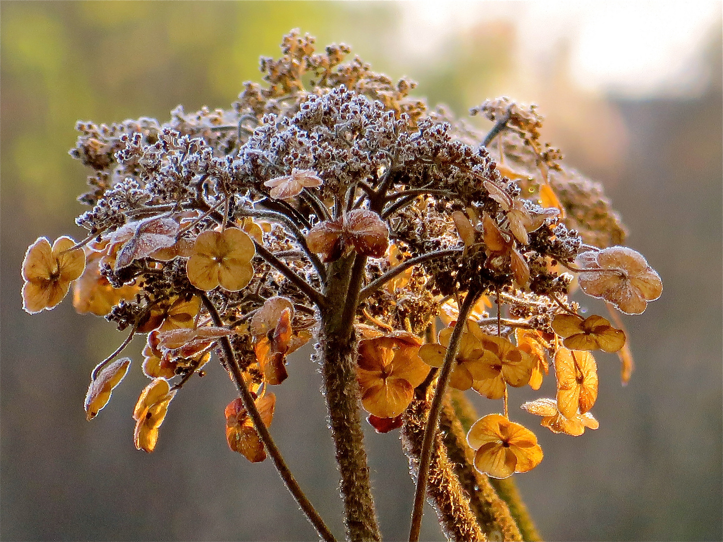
Question: What is the length of the four-petaled dried floret near column 619, row 278 at its widest or tallest, whichever is longer?
Answer: 2.7cm

